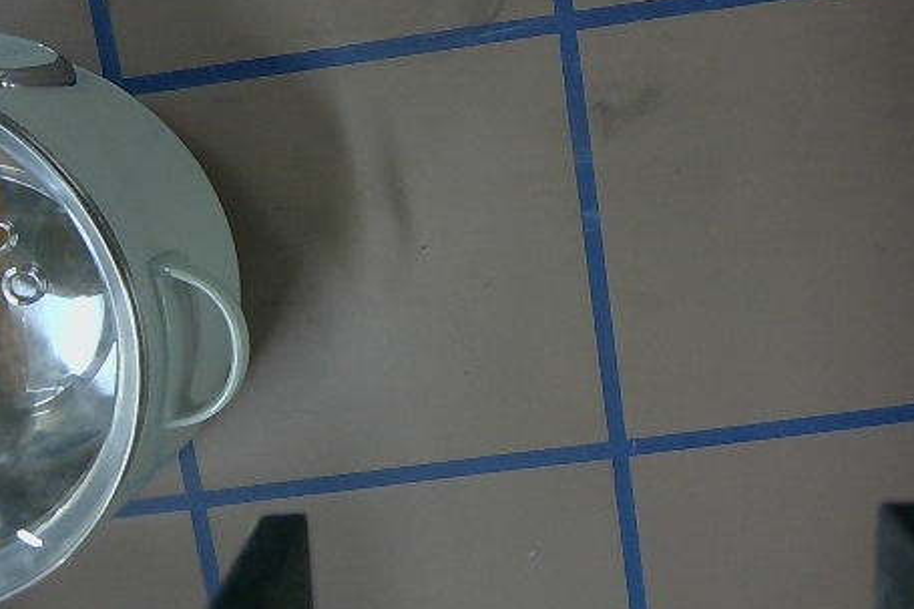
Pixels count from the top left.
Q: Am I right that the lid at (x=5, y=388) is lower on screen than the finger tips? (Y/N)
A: N
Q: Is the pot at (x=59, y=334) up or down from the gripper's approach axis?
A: down
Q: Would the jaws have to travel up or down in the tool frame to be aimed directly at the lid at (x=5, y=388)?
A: down
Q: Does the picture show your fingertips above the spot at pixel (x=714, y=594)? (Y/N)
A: Y
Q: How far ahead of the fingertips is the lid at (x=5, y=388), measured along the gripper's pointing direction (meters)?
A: 0.297m
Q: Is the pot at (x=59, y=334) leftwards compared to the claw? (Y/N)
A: Y
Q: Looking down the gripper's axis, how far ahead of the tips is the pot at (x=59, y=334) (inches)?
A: 12.1in
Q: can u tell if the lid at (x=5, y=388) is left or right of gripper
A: left
